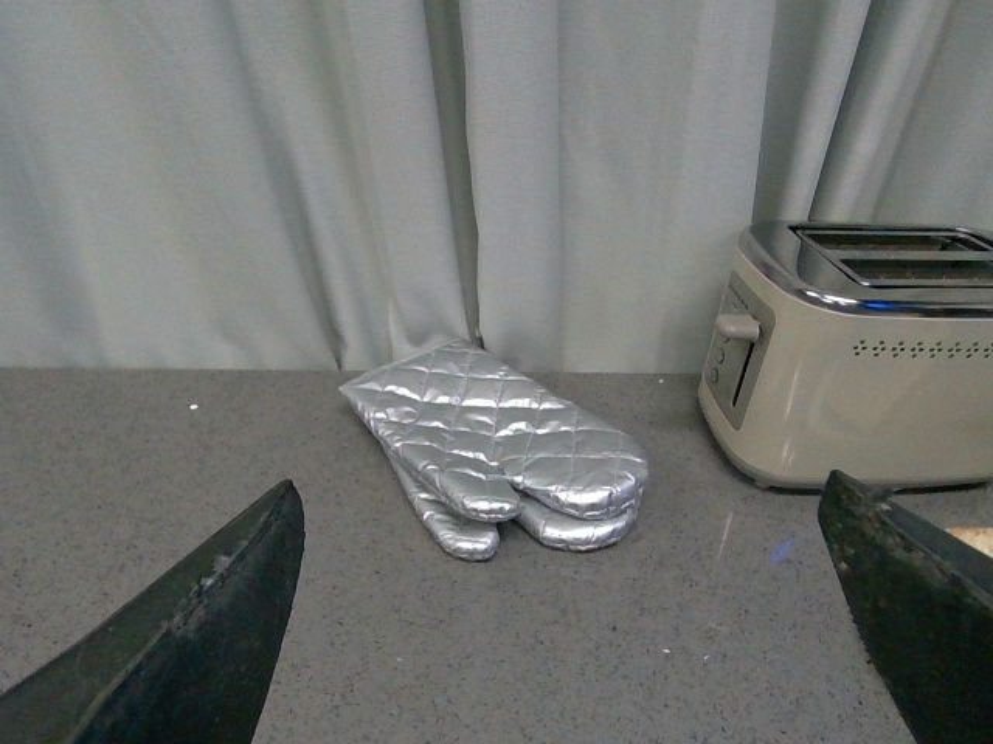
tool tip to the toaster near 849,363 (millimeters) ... 416
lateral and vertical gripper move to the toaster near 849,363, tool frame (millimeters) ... 242 right, 142 down
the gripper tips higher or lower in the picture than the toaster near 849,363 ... lower
